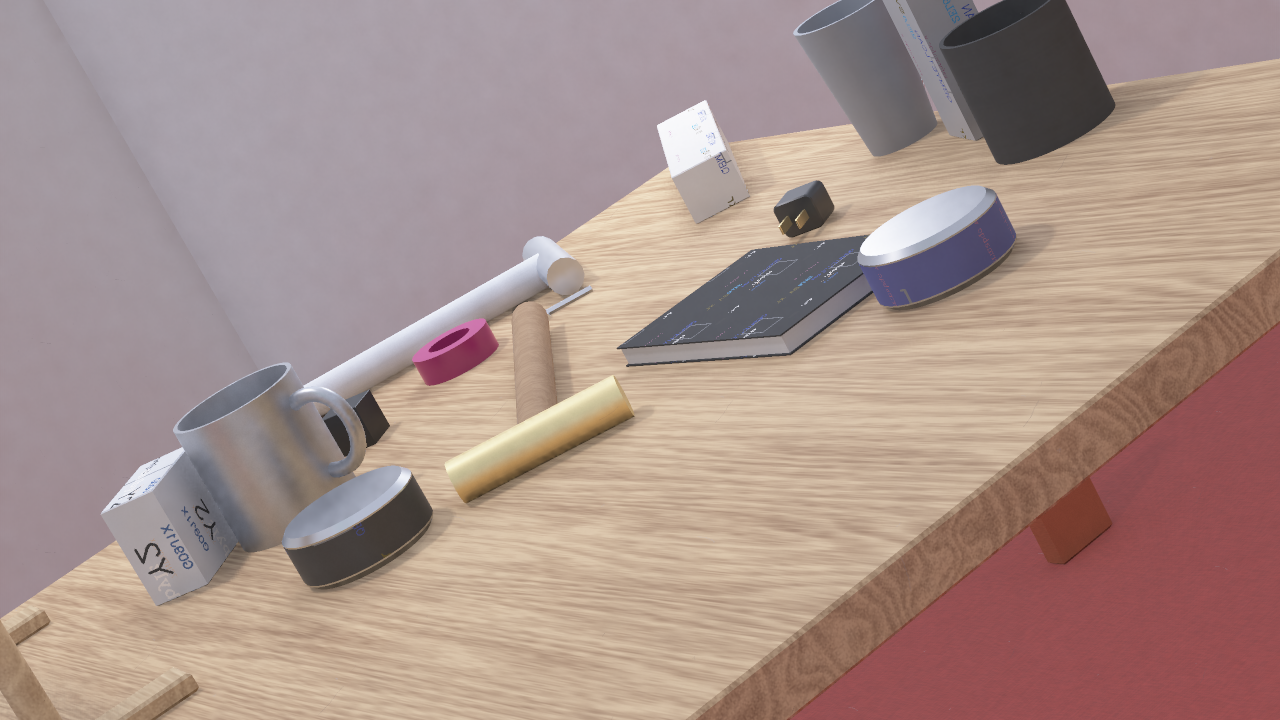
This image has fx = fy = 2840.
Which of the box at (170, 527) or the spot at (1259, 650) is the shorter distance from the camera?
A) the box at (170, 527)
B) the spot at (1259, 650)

A)

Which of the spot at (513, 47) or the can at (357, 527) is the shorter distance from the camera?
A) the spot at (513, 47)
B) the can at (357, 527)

B)

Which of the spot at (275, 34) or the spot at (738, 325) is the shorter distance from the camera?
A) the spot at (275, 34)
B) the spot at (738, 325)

B)

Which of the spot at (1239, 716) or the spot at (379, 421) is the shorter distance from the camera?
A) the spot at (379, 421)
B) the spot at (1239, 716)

A)

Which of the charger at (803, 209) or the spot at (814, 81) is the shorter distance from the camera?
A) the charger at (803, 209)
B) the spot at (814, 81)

A)

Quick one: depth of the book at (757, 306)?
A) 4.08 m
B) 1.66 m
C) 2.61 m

B)

